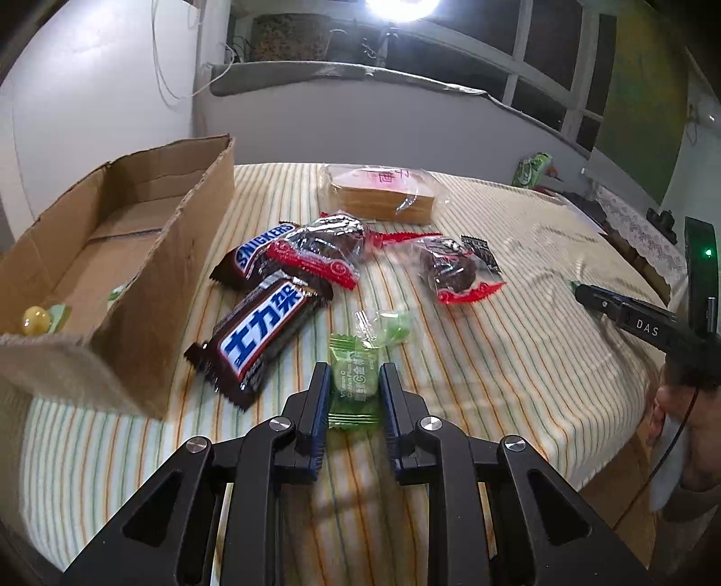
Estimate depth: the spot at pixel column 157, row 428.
89 mm
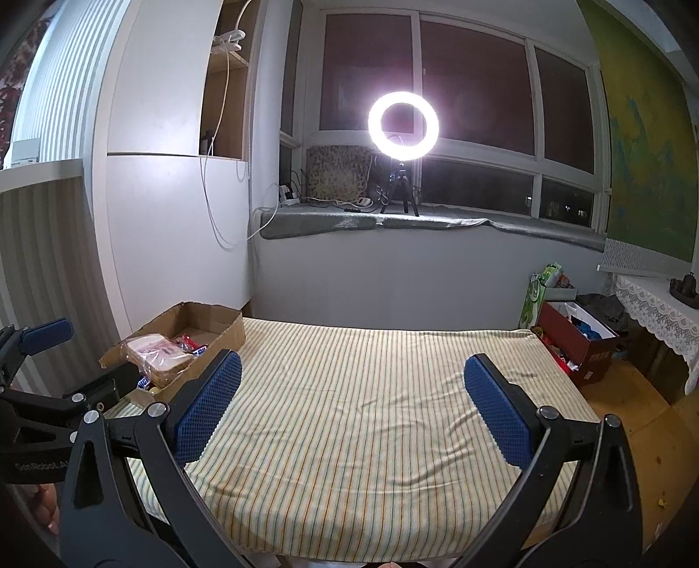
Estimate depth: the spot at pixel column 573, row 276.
872 mm
